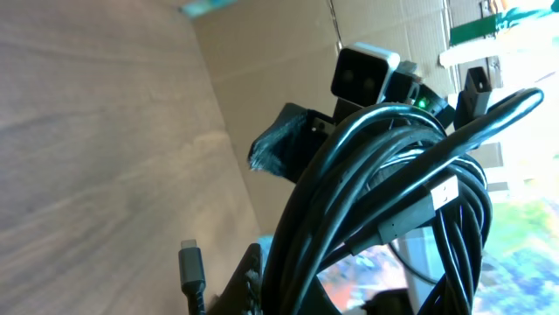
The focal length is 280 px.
Question: Depth estimate for the spot at pixel column 360, row 279, please.
Answer: about 107 cm

Question: Depth estimate for the spot at pixel column 149, row 188, please.
Answer: about 56 cm

Question: Depth estimate for the spot at pixel column 224, row 243, please.
Answer: about 80 cm

Question: Depth estimate for the spot at pixel column 296, row 156, please.
Answer: about 25 cm

Question: Depth estimate for the spot at pixel column 243, row 84, please.
Answer: about 95 cm

Question: Depth estimate for the spot at pixel column 28, row 255, please.
Answer: about 34 cm

Question: What's the distance to the spot at pixel column 226, row 115 from the camera position?
Answer: about 99 cm

